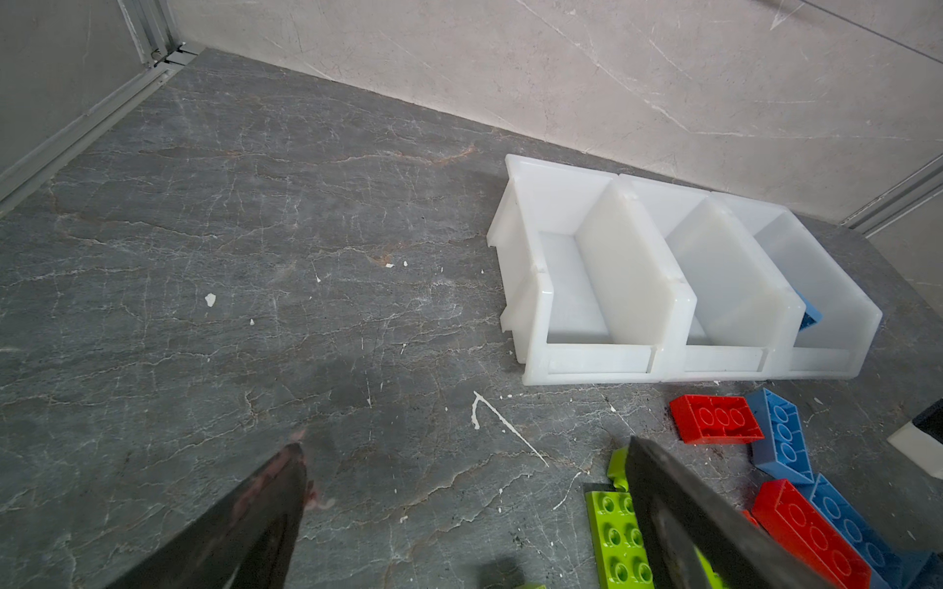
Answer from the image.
The approach-axis offset between the TCP and the blue rectangular plastic brick located at <781, 457> is 11 centimetres.
To line the gripper up with the green brick located at <624, 569>, it needs to move 9 centimetres to the right.
Lining my fingers up with the blue rectangular plastic brick located at <781, 457> takes a sideways move of 25 centimetres to the right.
The z-distance from the camera to the green brick located at <624, 569> is 20 centimetres.
